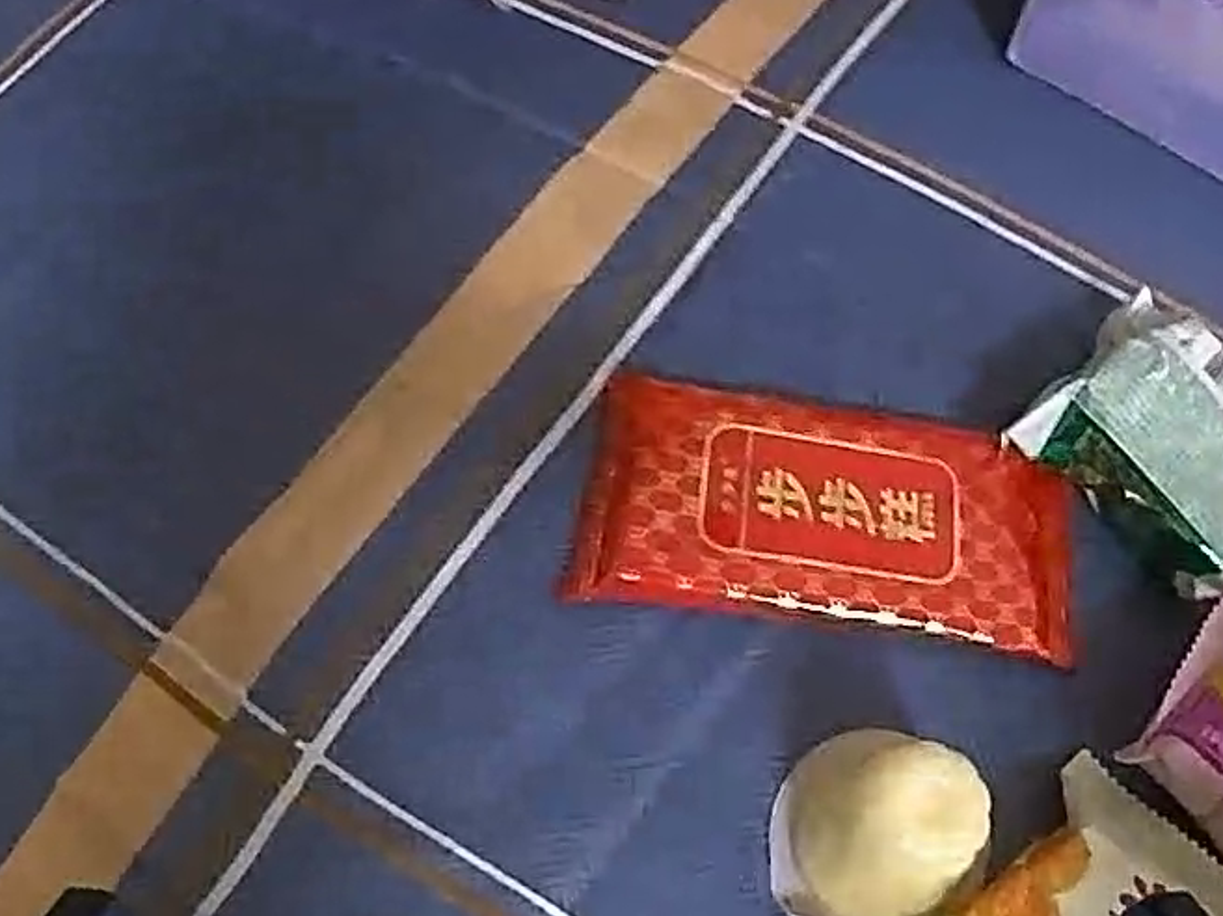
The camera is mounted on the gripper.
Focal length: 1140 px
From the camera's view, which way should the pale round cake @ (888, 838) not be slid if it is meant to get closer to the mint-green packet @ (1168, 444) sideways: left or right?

left

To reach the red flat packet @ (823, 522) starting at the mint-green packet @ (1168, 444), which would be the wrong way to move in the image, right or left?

right

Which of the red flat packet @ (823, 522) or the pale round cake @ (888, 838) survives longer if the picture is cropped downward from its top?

the pale round cake

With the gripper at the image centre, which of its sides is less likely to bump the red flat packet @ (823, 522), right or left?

left

